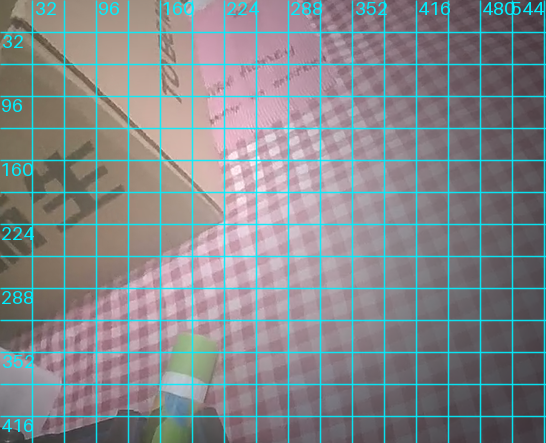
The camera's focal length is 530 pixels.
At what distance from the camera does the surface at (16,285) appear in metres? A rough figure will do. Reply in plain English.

The surface at (16,285) appears at a camera distance of 0.20 m.

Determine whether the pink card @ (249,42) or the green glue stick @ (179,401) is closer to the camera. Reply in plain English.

Between the pink card @ (249,42) and the green glue stick @ (179,401), the one that comes first in depth is the green glue stick.

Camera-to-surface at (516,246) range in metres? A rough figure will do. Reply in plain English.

In camera coordinates, the surface at (516,246) has a depth of 0.14 m.

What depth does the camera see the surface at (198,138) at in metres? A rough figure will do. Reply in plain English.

The estimated depth of the surface at (198,138) from the camera is 0.21 m.

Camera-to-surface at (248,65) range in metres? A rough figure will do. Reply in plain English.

The depth of the surface at (248,65) is 0.25 m.

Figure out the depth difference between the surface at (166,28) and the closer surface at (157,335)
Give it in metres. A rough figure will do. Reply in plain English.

Taking the surface at (157,335) as the reference, the surface at (166,28) is farther away by 0.07 m.

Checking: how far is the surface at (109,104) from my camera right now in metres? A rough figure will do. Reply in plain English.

From the lens, the surface at (109,104) is about 0.16 m away.

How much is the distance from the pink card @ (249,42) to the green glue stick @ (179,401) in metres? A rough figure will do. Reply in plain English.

The green glue stick @ (179,401) lies at a distance from the pink card @ (249,42) of about 0.19 m.

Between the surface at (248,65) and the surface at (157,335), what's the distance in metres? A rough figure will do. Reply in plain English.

Between the surface at (248,65) and the surface at (157,335), the distance is 0.14 m.

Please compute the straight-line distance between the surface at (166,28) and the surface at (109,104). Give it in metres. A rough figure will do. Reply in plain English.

Between the surface at (166,28) and the surface at (109,104), the distance is 0.12 m.

